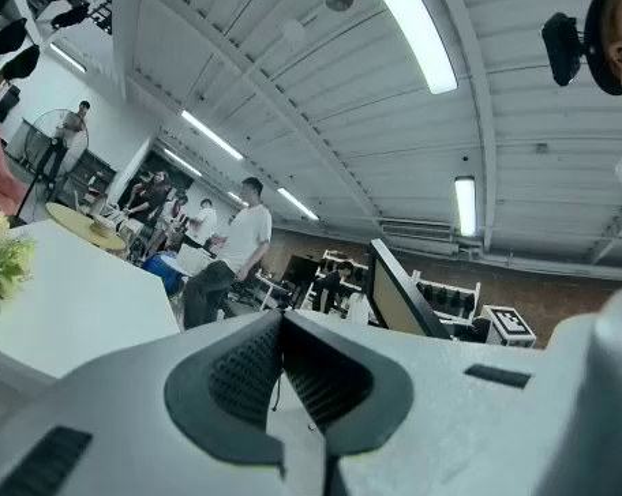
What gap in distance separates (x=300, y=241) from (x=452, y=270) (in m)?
3.584

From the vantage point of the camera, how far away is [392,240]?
4275mm

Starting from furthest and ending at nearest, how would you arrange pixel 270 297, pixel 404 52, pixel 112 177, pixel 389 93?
pixel 270 297 > pixel 112 177 > pixel 389 93 > pixel 404 52

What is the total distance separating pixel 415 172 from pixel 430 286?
1812 millimetres

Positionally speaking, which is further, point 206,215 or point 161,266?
point 206,215

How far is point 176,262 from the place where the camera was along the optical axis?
6.019 feet

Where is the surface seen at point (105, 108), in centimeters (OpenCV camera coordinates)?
(-395.4, -258.8, 219.7)

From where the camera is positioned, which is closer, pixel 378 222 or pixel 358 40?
pixel 358 40

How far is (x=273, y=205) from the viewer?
536.2 cm

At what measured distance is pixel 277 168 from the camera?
12.356 ft

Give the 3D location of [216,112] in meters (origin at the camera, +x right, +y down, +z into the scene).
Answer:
(-1.485, -2.158, 2.605)

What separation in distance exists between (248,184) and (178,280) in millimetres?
1369

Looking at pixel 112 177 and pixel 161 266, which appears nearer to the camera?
pixel 161 266

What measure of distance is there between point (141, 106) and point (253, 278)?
4.822m

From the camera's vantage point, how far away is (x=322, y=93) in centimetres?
179.8

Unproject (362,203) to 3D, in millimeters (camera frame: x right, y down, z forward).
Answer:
(880, -733, 3439)

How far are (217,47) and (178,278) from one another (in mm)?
2538

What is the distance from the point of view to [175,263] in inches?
70.12

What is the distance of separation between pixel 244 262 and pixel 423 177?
7.937ft

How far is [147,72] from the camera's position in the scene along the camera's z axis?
1.953m

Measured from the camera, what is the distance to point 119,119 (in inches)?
97.27

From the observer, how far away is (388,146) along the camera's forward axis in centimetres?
222.0

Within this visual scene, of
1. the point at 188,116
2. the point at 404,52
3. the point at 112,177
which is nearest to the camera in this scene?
the point at 404,52
